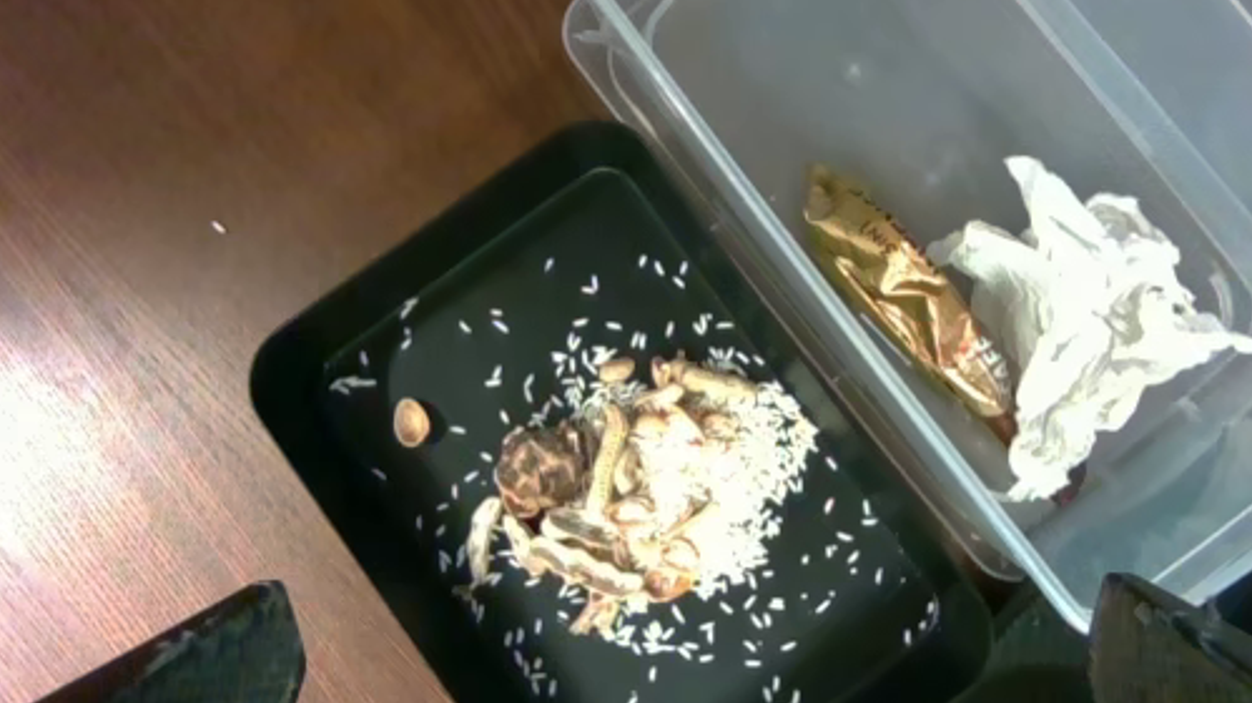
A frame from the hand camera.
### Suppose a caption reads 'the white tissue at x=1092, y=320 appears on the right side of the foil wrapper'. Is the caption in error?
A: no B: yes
A

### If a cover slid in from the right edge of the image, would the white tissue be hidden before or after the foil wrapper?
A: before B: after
A

